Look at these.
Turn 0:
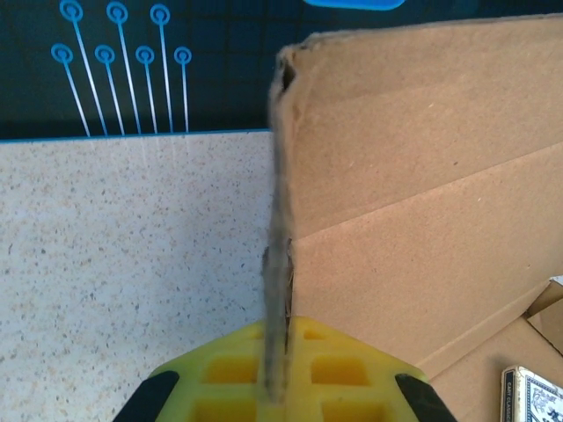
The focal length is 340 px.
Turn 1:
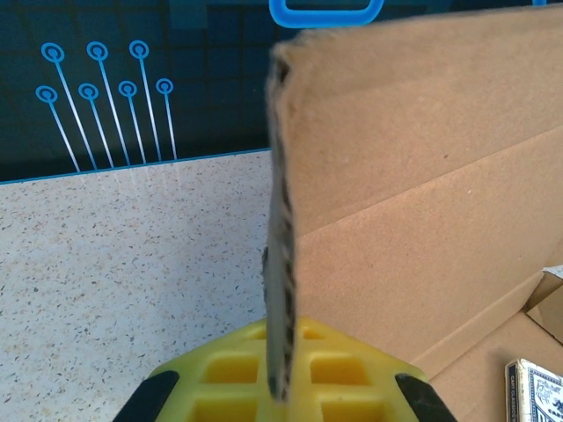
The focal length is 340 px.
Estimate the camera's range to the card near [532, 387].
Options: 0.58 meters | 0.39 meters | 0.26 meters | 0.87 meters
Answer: 0.26 meters
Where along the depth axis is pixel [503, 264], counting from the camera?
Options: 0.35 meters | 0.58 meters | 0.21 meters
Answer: 0.21 meters
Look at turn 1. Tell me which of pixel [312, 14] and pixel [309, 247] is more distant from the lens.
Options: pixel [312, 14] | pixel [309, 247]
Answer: pixel [312, 14]
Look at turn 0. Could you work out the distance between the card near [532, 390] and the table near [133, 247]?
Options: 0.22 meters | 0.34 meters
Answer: 0.34 meters
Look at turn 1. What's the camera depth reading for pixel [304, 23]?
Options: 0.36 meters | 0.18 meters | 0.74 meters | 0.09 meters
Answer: 0.36 meters
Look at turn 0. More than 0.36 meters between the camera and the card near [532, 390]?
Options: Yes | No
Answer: No
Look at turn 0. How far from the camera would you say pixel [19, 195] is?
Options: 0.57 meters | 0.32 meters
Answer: 0.32 meters
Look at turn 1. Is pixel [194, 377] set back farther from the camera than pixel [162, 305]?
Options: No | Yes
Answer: No
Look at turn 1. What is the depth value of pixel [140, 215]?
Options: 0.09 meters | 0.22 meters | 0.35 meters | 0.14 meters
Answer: 0.35 meters
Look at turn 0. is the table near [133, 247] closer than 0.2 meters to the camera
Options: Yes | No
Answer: No
